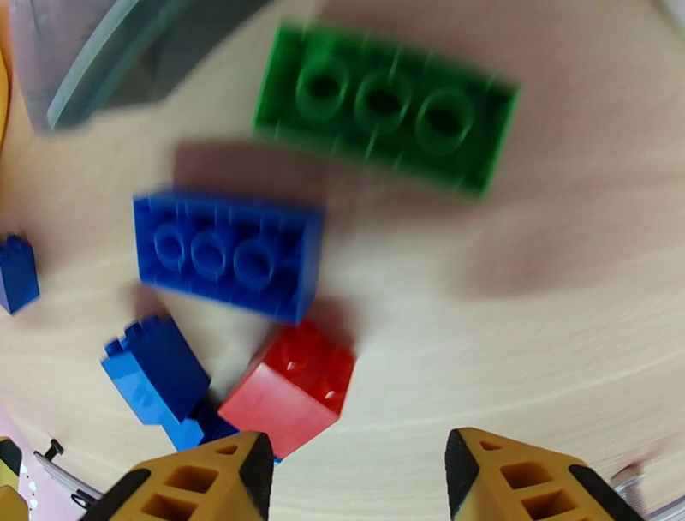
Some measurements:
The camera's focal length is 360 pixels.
In terms of depth, which comes first from the camera: pixel (419, 148) or the red brick located at (291, 395)?
Answer:
Should be pixel (419, 148).
What distance is pixel (375, 56) from the camera at?
Answer:
Depth: 7.8cm.
Pixel (303, 176): more than 4.7cm from the lens or not?
Answer:
Yes
what's the real distance the red brick located at (291, 395) to pixel (375, 56)
Answer:
Around 10.1cm, point to point.
Of pixel (520, 261) and pixel (72, 367), which sits deeper in the scene?
Answer:
Pixel (72, 367).
